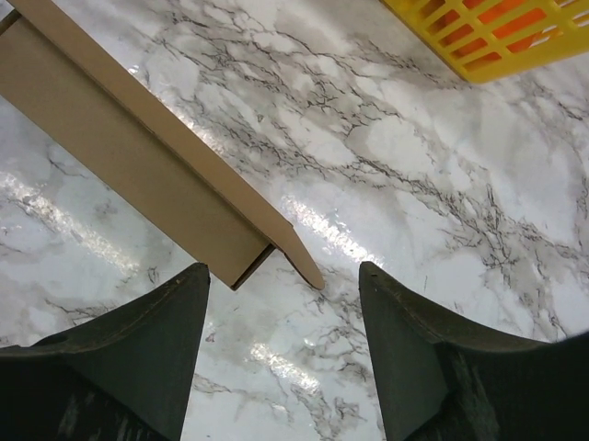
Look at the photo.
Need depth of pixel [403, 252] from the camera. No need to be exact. 32 cm
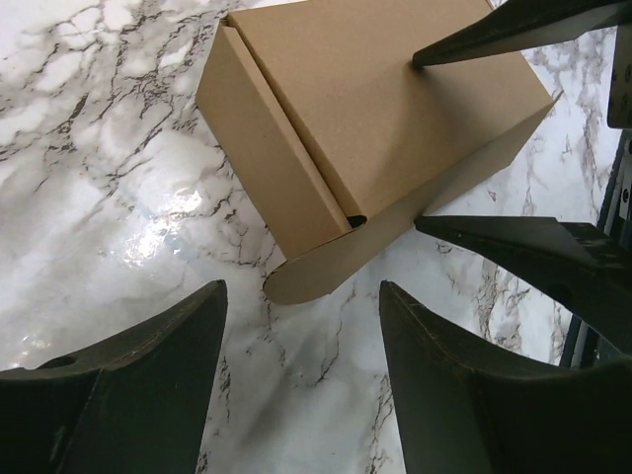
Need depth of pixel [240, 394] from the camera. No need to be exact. 16 cm
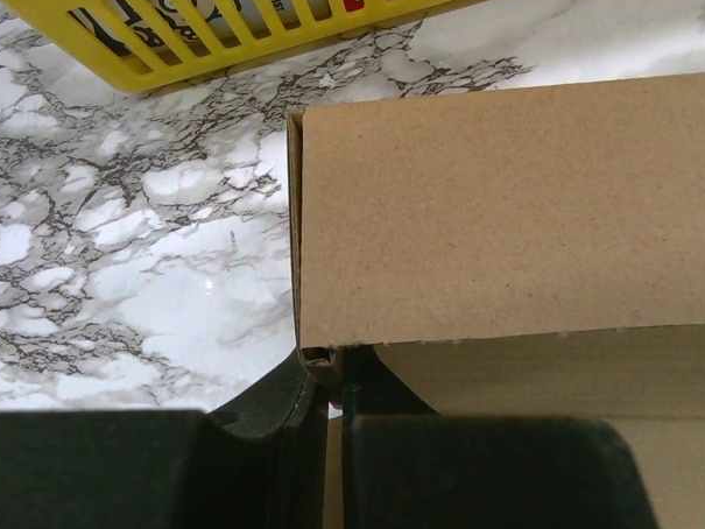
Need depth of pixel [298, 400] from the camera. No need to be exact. 8 cm
